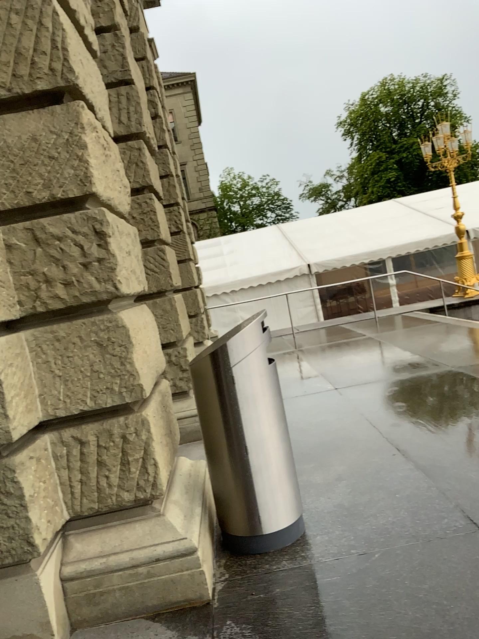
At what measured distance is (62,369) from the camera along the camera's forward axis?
8.48 ft

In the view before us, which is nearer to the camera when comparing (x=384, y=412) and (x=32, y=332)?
(x=32, y=332)

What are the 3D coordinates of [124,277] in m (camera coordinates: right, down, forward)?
(-0.58, -0.20, 2.67)

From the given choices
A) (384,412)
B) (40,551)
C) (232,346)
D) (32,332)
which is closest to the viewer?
(40,551)

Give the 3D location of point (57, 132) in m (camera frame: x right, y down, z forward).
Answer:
(-0.86, -0.87, 2.51)

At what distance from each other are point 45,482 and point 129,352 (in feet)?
2.31

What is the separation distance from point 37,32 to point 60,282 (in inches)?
45.3

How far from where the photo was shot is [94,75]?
310 centimetres

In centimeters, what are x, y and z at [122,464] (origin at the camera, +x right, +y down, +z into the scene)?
(-58, 72, 262)

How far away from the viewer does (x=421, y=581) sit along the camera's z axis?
7.81 feet

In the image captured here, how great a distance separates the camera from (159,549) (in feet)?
8.36

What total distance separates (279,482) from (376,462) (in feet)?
3.75

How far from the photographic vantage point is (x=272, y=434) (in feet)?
9.71

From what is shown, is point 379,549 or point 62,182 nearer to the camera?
point 62,182

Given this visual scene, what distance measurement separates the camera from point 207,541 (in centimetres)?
283

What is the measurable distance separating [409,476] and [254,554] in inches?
47.7

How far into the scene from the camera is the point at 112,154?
2.96m

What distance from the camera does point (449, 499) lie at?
307 cm

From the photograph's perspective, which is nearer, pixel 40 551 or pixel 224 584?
pixel 40 551

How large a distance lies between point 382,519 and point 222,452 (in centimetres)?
97

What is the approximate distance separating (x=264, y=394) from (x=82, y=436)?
973 millimetres

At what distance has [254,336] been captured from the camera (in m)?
2.92

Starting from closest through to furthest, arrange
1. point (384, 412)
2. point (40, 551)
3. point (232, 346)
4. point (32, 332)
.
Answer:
point (40, 551) → point (32, 332) → point (232, 346) → point (384, 412)
